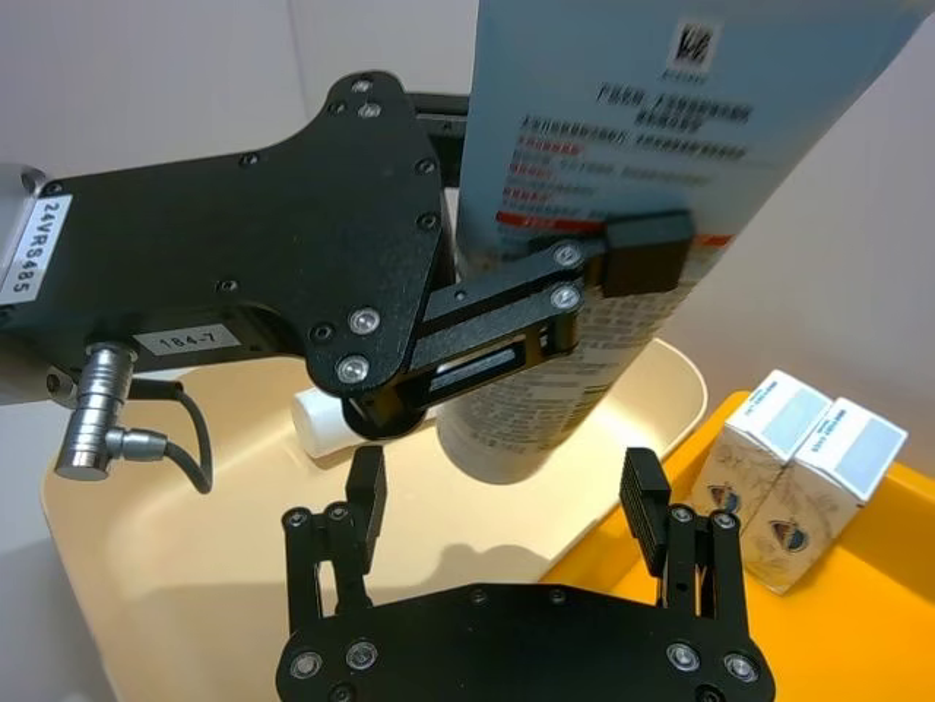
[INFO] the shallow yellow tray @ [849, 635] to the white carton @ [836, 471] dist (millimetres): 113
[INFO] the white carton @ [836, 471] camera range (millimetres): 274
[INFO] the white carton @ [836, 471] length (millimetres): 112
